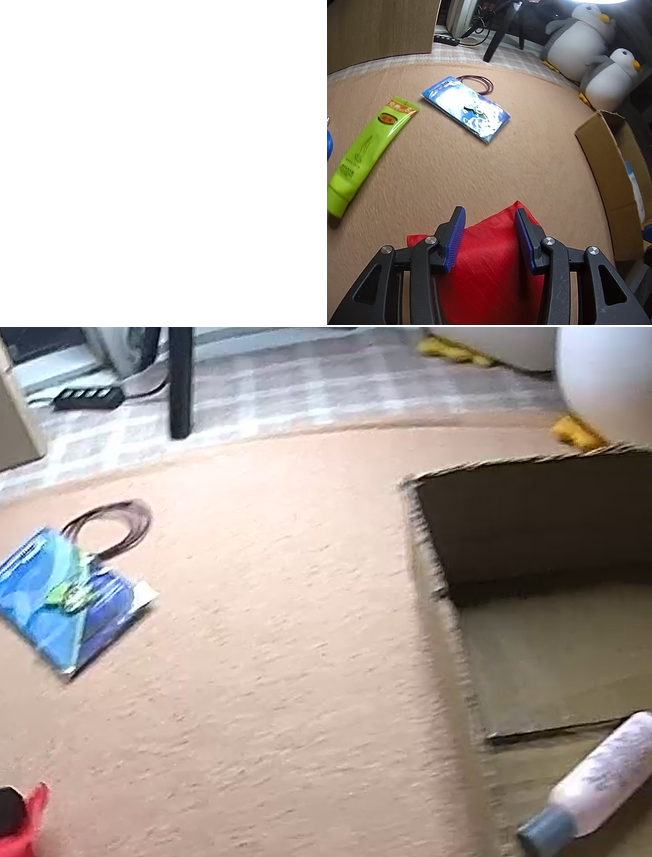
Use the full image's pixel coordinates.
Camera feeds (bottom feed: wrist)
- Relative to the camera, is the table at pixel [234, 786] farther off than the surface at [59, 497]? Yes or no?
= No.
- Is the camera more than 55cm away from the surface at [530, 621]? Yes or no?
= No.
